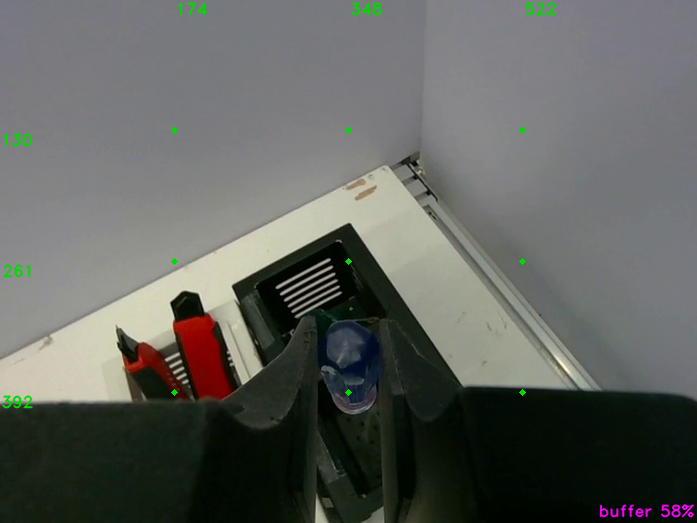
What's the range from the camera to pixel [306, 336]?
around 12.6 centimetres
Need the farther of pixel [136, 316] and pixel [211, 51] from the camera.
pixel [136, 316]
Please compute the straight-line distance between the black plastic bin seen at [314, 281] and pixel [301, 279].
around 1.8 centimetres
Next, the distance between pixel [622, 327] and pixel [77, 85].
around 46.6 centimetres
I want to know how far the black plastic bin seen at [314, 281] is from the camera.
around 36.5 centimetres
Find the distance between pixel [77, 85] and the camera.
around 30.5 centimetres
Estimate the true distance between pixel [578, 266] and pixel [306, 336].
around 32.6 centimetres
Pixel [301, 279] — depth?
around 35.1 centimetres
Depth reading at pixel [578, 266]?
around 37.3 centimetres
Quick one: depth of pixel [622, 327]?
around 35.9 centimetres
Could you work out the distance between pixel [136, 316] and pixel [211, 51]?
around 29.4 centimetres
